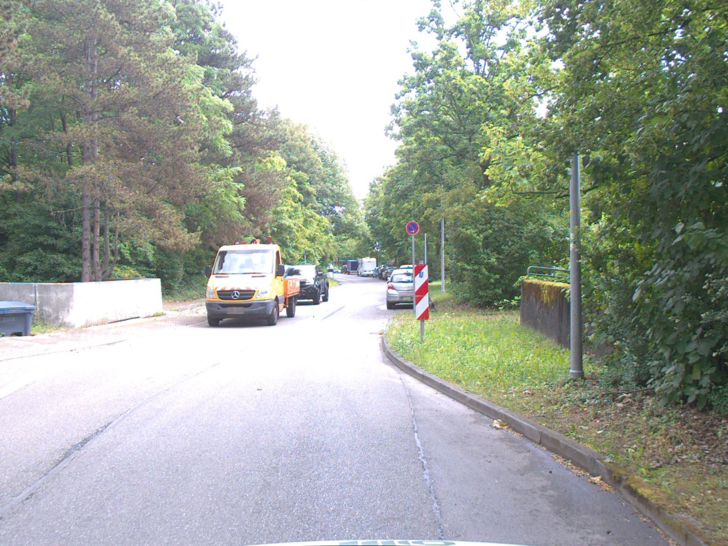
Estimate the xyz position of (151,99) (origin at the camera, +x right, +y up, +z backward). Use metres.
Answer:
(-6.82, 5.30, -23.49)

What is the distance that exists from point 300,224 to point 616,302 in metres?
46.2

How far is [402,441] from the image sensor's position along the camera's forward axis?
6744 millimetres

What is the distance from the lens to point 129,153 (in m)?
24.7

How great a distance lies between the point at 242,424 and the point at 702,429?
4197mm

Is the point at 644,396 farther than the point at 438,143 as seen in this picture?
No

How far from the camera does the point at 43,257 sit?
27515mm

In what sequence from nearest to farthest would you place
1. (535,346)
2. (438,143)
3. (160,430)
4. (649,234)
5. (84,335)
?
(160,430), (649,234), (535,346), (84,335), (438,143)

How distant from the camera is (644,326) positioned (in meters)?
8.49

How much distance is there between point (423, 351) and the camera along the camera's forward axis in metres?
11.1

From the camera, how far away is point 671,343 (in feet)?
22.7

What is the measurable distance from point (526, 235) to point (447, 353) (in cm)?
1079

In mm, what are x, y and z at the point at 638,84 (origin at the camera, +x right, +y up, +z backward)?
(3214, 2101, -8609)

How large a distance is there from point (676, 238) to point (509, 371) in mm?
3819

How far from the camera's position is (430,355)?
12088 millimetres

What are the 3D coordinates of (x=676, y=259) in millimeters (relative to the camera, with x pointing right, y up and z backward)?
(3074, 125, -7246)

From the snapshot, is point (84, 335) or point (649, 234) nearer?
point (649, 234)

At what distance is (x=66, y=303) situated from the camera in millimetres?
16984

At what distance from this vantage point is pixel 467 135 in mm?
23995

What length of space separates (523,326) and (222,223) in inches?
1081

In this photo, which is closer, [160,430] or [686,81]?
[686,81]

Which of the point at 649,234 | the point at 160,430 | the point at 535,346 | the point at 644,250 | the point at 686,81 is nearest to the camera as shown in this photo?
the point at 686,81

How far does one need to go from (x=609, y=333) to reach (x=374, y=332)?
10.2 metres
